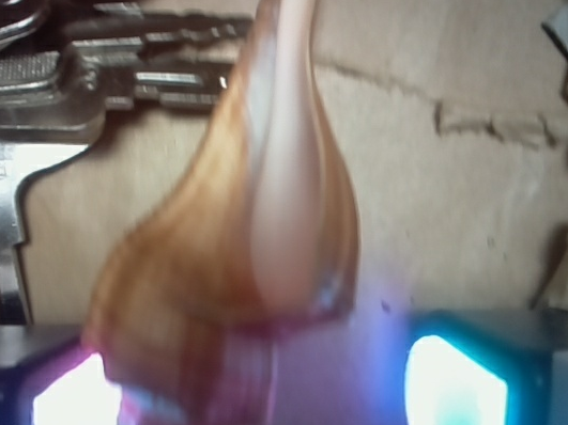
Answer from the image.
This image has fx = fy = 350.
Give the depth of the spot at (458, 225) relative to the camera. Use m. 0.086 metres.
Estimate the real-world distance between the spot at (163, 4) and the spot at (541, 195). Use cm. 10.2 centimetres or so.
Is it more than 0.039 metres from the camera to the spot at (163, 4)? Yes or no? yes
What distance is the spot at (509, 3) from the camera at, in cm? Looks like 8.8 centimetres.
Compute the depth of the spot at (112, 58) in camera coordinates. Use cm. Its depth is about 7.5 centimetres.
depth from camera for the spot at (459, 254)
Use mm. Roughly 86 millimetres from the viewpoint.
